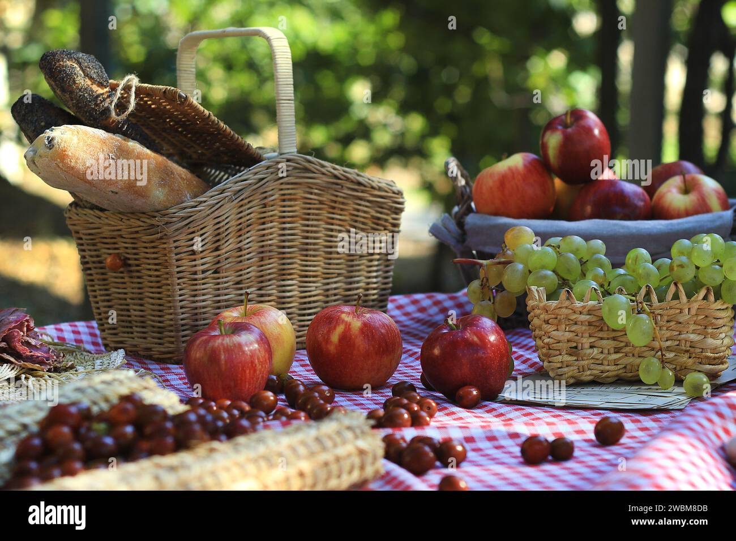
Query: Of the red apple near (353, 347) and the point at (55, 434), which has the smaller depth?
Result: the point at (55, 434)
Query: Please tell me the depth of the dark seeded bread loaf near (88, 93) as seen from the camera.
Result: 1045 millimeters
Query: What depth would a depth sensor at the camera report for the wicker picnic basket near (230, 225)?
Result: 1067 millimeters
